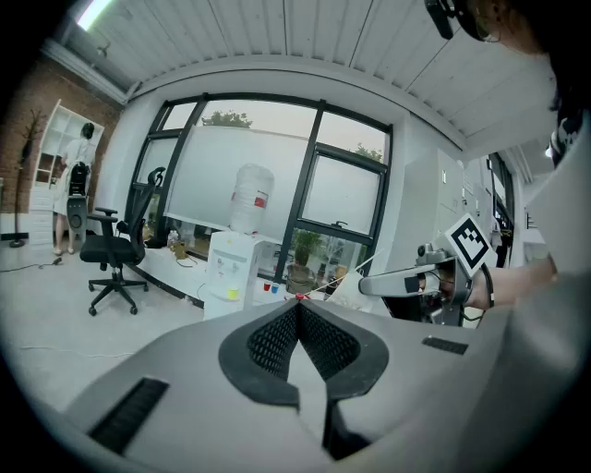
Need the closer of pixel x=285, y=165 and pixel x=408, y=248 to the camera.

pixel x=408, y=248

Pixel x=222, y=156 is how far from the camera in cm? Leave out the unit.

143

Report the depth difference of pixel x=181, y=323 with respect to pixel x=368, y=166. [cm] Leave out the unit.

-52

